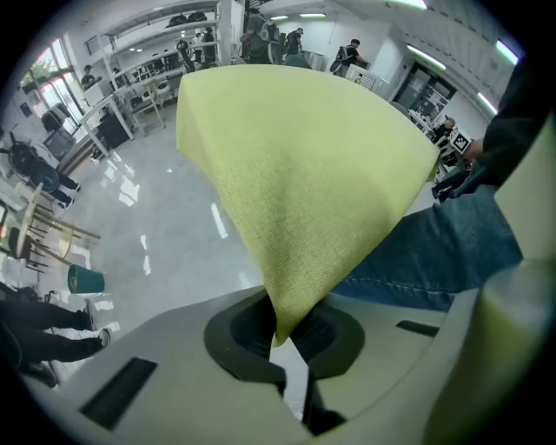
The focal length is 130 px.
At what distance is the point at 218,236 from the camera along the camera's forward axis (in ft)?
3.432

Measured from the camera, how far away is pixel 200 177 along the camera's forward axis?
1.225 m

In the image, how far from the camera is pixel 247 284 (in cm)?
95.4

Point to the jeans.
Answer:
[434,253]

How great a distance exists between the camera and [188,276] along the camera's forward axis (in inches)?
35.24

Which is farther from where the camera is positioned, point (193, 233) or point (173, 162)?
point (173, 162)

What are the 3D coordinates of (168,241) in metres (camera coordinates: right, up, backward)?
(-0.969, -0.170, -0.962)

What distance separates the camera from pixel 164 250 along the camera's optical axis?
0.926 meters

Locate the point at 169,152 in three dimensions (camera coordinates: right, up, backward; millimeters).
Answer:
(-1419, 900, -1311)

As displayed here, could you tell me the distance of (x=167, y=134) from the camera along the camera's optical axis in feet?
4.725

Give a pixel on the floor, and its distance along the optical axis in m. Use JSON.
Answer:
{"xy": [165, 217], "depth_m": 1.026}

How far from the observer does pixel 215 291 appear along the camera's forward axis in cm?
89.4

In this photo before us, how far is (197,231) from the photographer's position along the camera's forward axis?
103.5 centimetres

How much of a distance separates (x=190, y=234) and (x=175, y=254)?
0.220 m

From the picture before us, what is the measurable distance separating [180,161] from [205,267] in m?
1.274

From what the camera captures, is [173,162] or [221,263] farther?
[173,162]

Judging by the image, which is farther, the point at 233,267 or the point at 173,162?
the point at 173,162

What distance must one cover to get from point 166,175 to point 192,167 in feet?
1.080

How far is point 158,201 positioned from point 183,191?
29.9cm
